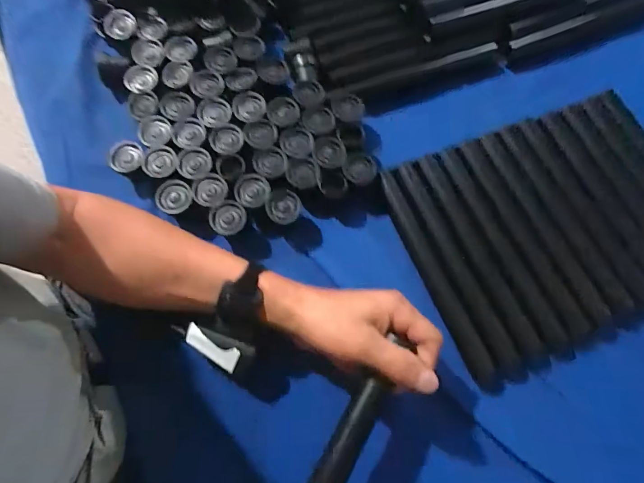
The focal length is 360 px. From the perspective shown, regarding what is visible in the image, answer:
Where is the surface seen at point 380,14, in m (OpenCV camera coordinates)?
(0.075, -0.290, 0.463)

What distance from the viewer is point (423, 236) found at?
15.09 inches

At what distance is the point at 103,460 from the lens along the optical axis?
13.58 inches

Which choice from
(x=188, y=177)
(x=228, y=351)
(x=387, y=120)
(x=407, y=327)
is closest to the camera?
(x=407, y=327)

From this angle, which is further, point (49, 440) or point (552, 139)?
point (552, 139)

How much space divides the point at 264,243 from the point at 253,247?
13mm

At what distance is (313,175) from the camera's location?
0.378 m

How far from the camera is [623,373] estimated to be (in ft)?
1.141

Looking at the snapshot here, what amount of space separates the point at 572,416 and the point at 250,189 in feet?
1.234

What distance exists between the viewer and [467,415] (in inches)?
13.04

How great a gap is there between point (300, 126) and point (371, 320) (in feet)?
0.744

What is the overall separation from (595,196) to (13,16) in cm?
79.0

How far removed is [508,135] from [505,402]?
0.276 m

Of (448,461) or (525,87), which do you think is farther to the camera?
(525,87)

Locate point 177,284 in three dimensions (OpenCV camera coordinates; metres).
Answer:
(-0.125, 0.037, 0.314)

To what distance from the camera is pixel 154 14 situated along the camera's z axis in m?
0.436

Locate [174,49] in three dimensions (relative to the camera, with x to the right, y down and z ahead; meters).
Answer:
(-0.172, -0.224, 0.423)

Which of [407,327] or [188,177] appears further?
[188,177]

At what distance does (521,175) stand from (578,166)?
6.7cm

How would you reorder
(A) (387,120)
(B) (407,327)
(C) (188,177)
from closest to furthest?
(B) (407,327) → (C) (188,177) → (A) (387,120)

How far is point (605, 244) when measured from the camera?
0.391 metres

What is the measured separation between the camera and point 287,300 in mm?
297

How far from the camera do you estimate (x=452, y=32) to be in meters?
0.444
